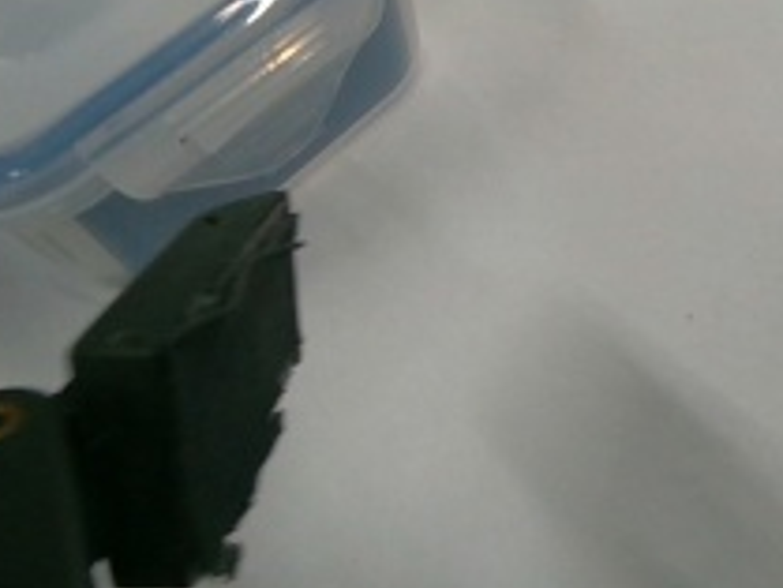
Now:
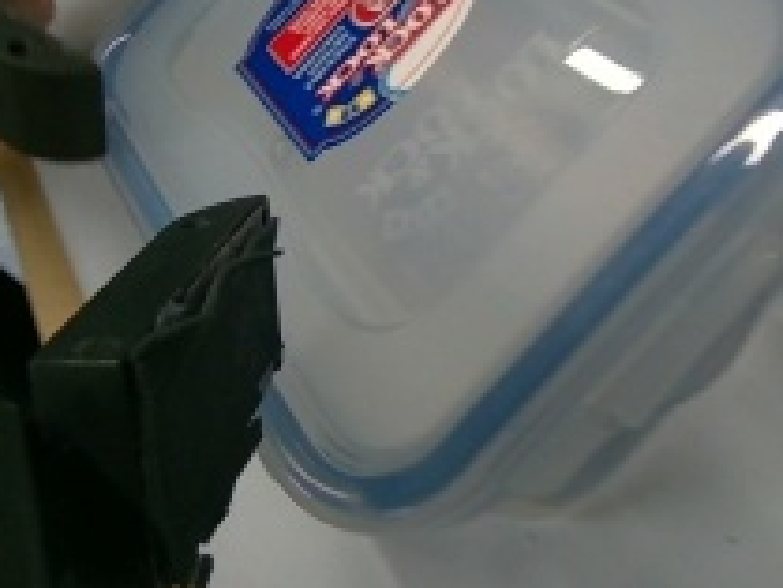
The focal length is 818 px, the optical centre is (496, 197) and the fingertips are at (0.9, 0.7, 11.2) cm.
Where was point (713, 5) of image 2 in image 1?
out of view
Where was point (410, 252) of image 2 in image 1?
[36, 6]
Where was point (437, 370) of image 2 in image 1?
[46, 85]
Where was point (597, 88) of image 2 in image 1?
out of view
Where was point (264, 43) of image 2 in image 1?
out of view
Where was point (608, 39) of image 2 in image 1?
out of view
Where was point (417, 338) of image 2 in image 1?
[32, 64]
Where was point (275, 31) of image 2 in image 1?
out of view
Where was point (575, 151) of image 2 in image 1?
out of view
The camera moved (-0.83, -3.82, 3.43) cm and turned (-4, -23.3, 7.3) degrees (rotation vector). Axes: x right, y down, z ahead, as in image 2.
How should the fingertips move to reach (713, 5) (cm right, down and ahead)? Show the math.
Same point in image 1: out of view, so can't triangulate
Depth ≈ 9.4 cm
Right of the camera = (x - centre x) · depth / focal length = (713 - 496) · 9.4 / 818 = 2.5 cm
Down from the camera = (y - centre y) · depth / focal length = (5 - 197) · 9.4 / 818 = -2.2 cm
Offset = (right, down, depth) - fingertips = (2.5, -2.2, 9.4) - (0.9, 0.7, 11.2) = (1.6, -2.9, -1.8) cm
Would closing now pinch that exact spot? no
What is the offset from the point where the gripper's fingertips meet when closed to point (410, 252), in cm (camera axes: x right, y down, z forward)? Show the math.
Same point in image 1: (36, 6)
Lens distortion: small
Without the rotation = (36, 6) rotated by (4, 23.3, -7.3) degrees = (384, 7)
Disparity in y = 7 - 252 = -245 px
Pixels from centre = 7 - 197 = -190 px
Depth = (focal length · move down - pixels from centre · move ahead) / disparity = (818 · (-3.82) - (-190) · 3.43) / (-245) = (-3124.76 - (-651.7)) / (-245) = -2473.06 / (-245) = 10.1 cm
Right of the camera = (x - centre x) · depth / focal length = (410 - 496) · 10.1 / 818 = -1.1 cm
Down from the camera = (y - centre y) · depth / focal length = (252 - 197) · 10.1 / 818 = 0.7 cm
Offset = (right, down, depth) - fingertips = (-1.1, 0.7, 10.1) - (0.9, 0.7, 11.2) = (-2.0, 0.0, -1.1) cm
Would closing now pinch that exact spot? yes
